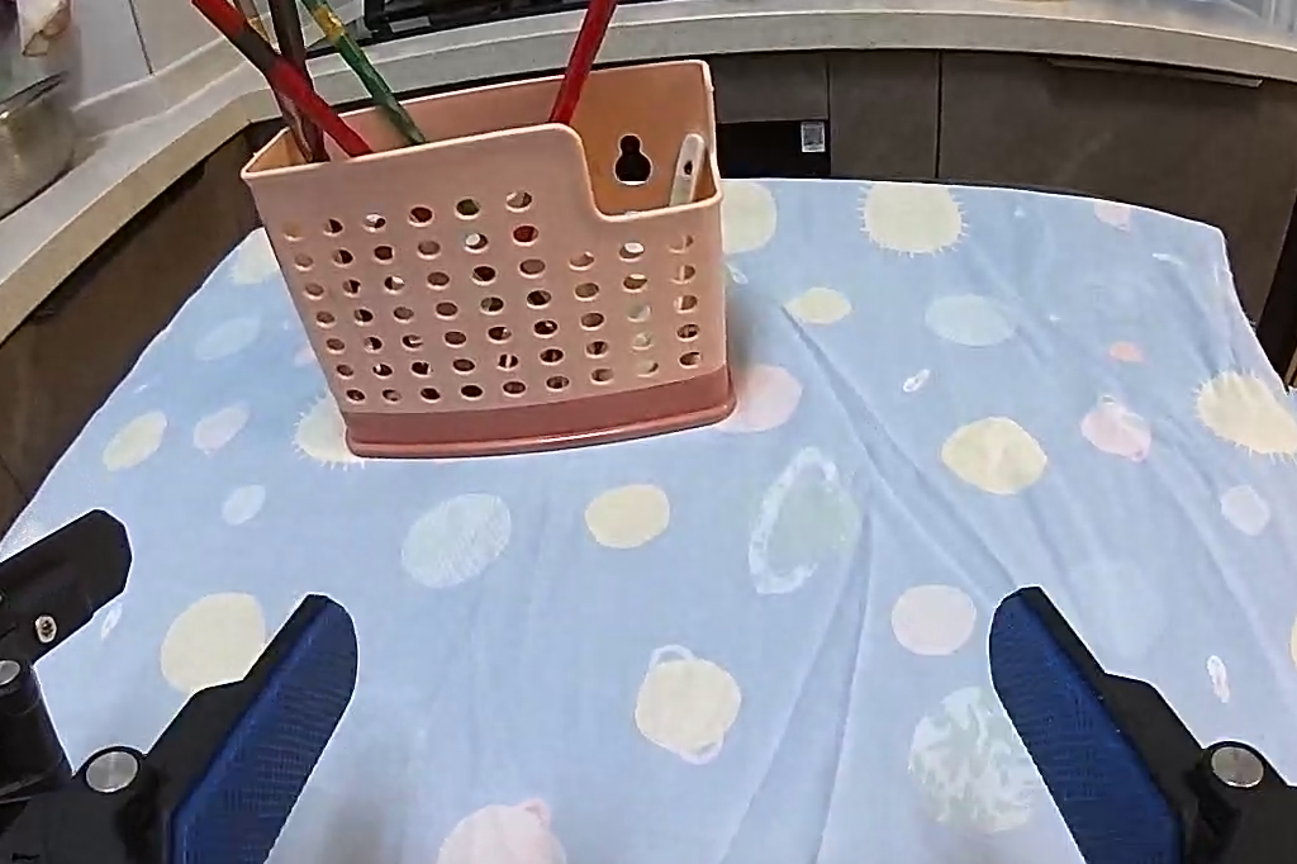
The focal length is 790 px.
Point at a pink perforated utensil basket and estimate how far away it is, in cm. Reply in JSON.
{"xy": [499, 280], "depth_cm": 29.3}
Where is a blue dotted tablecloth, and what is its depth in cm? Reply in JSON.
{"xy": [856, 546], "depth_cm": 28.3}
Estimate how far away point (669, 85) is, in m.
0.31
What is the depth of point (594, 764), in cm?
22.6
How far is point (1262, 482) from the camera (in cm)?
27.5
